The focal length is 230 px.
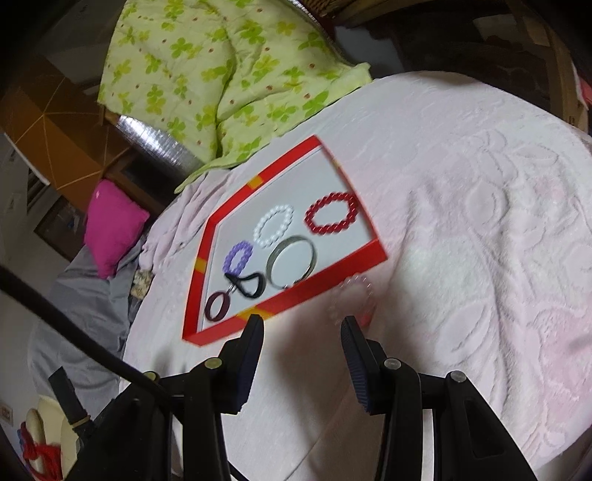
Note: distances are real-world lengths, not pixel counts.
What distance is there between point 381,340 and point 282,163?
1.089 feet

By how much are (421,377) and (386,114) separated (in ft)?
1.303

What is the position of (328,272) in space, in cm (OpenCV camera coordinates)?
(2.3, 1.0, 18.6)

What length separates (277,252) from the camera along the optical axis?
268 millimetres

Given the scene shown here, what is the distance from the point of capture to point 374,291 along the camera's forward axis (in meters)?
0.177

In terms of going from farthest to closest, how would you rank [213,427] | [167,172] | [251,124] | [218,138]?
[167,172], [218,138], [251,124], [213,427]

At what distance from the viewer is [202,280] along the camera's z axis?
34.5 cm

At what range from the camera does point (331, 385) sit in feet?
0.511

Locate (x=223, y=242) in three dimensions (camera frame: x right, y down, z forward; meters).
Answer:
(-0.136, -0.032, 0.387)

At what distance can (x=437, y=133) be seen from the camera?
222 mm

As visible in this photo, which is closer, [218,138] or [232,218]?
[232,218]

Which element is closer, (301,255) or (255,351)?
(255,351)

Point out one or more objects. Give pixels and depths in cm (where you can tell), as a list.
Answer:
- red tray [326, 273]: 18.7 cm
- pink blanket [463, 229]: 15.3 cm
- pale pink bracelet [352, 295]

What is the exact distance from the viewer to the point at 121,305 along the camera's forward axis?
650 millimetres

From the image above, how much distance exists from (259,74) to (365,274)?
85.2 cm

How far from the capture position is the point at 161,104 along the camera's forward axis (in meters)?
0.671

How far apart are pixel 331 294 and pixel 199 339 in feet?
0.603

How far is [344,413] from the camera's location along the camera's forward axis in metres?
0.137
